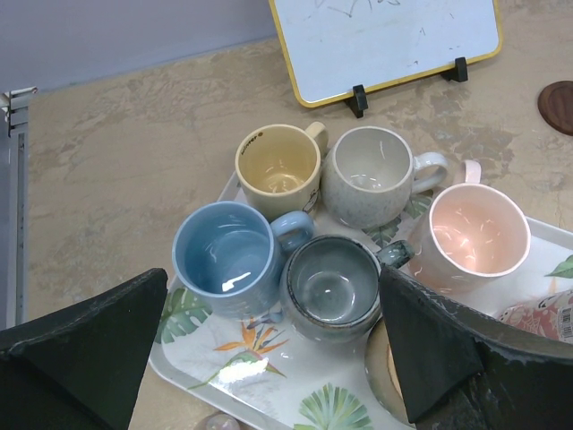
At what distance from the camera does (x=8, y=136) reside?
0.49m

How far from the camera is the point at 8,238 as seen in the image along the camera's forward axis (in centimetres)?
43.0

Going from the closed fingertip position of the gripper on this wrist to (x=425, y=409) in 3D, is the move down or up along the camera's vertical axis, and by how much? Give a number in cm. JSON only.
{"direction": "down", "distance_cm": 3.1}

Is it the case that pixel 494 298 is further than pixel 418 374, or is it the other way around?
pixel 494 298

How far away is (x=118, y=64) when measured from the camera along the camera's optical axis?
0.53m

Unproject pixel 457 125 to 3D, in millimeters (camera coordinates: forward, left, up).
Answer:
(457, -220, 122)

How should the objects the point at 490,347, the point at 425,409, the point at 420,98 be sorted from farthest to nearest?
the point at 420,98, the point at 425,409, the point at 490,347

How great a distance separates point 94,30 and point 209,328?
430 millimetres

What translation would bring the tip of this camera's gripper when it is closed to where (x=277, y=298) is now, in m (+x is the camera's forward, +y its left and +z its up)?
(0.209, 0.005, -0.058)

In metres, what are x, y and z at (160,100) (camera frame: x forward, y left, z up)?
(0.490, 0.184, 0.166)

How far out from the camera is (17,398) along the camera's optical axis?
67mm

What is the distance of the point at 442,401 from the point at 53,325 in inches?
3.94

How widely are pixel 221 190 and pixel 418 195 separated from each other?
0.779ft

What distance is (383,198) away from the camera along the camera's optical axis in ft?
1.06

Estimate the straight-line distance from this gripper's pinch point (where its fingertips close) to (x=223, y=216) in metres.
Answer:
0.20

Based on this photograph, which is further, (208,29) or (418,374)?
(208,29)

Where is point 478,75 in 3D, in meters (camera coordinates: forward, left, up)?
(0.489, -0.266, 0.202)

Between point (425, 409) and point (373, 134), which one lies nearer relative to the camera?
point (425, 409)

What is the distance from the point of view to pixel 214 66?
51.2 centimetres

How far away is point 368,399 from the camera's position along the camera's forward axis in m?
0.33

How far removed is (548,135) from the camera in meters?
0.45

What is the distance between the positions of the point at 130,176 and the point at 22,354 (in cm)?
41.1

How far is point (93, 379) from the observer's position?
0.09 meters

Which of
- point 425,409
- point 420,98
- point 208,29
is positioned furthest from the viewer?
point 208,29

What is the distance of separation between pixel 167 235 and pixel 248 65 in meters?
0.28

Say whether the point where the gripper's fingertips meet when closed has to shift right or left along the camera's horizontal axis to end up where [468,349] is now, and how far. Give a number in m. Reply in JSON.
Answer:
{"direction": "right", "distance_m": 0.048}

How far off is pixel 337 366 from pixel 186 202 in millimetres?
254
